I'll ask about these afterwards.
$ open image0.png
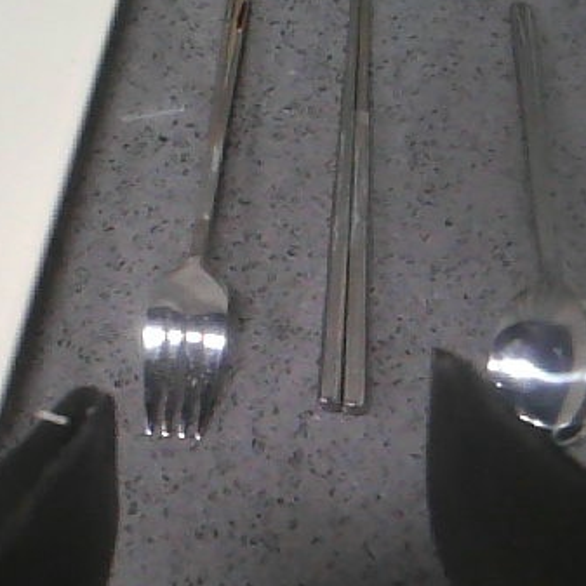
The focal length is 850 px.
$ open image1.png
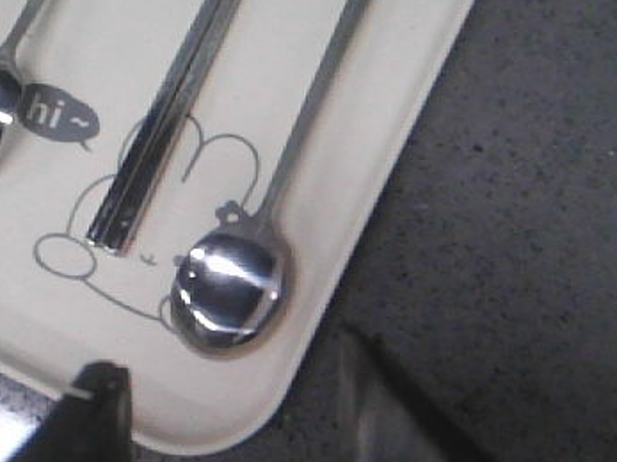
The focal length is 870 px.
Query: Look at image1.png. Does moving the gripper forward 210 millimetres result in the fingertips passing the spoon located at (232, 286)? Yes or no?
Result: Yes
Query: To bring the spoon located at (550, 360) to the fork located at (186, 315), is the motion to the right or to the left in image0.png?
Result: Left
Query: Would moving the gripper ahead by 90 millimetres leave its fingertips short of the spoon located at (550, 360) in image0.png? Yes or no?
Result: Yes
